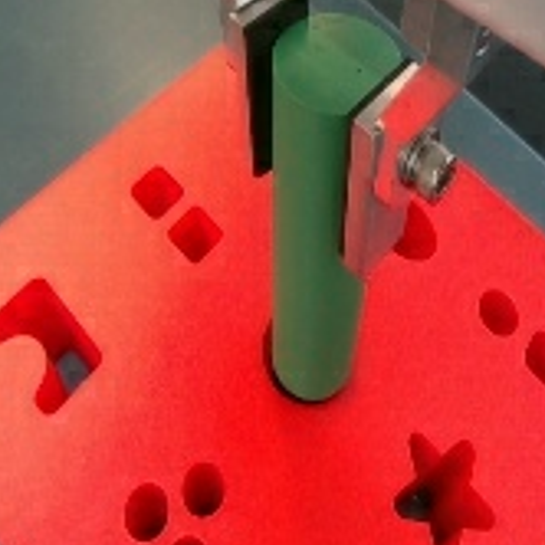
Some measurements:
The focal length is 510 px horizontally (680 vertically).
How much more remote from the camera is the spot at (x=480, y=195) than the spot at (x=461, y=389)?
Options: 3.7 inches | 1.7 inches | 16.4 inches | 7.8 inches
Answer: 1.7 inches
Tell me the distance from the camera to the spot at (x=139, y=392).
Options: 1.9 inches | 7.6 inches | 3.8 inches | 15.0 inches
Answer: 7.6 inches
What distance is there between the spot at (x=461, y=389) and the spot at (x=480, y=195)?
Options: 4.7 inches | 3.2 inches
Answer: 3.2 inches
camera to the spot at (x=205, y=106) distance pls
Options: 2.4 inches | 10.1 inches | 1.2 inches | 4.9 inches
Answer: 10.1 inches
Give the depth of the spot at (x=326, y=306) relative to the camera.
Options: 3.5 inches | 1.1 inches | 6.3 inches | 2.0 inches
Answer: 6.3 inches
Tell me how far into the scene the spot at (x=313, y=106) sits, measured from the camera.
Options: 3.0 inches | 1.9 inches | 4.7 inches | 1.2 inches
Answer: 4.7 inches
